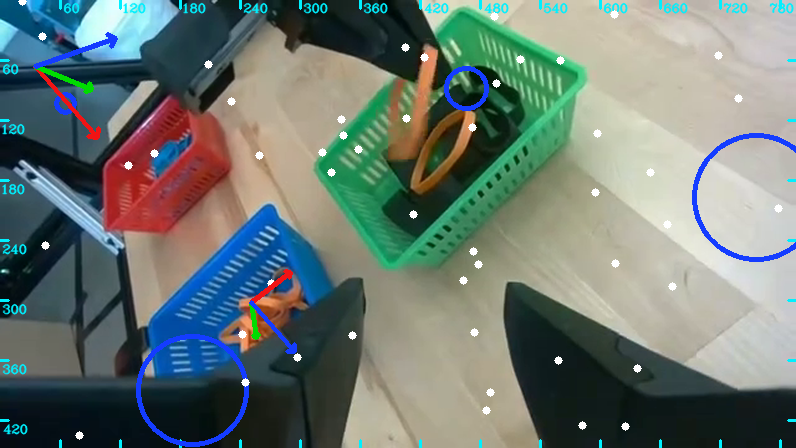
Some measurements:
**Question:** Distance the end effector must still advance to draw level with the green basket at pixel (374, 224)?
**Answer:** 15.4 cm.

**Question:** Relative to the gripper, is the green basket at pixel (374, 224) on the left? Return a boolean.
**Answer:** True

